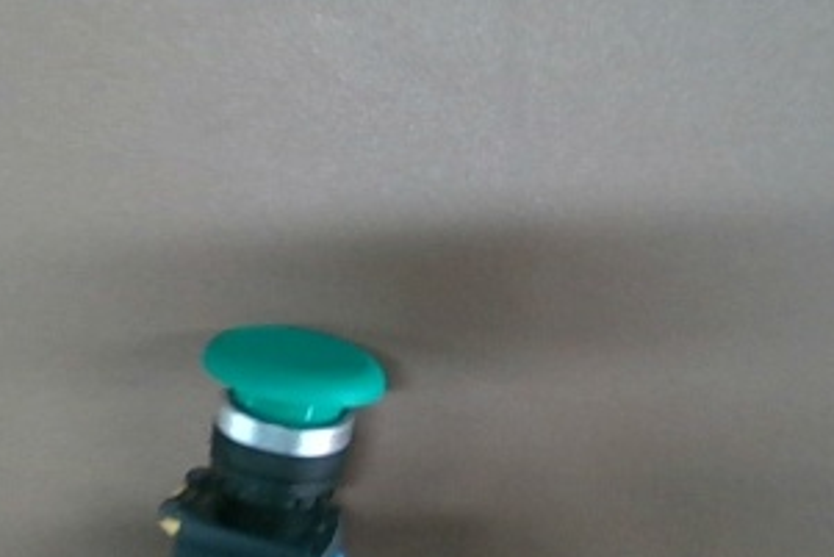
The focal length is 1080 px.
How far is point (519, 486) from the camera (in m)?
0.24
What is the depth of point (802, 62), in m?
0.23
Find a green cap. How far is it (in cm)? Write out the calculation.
Pixel: (289, 375)
Opposite edges: (211, 375), (383, 375)
Apparent size = 383 − 211 = 172 px
Actual size ≈ 3.5 cm
Distance = focal length × actual size / apparent size = 1080 × 3.5 / 172 = 22.0 cm
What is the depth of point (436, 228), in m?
0.24
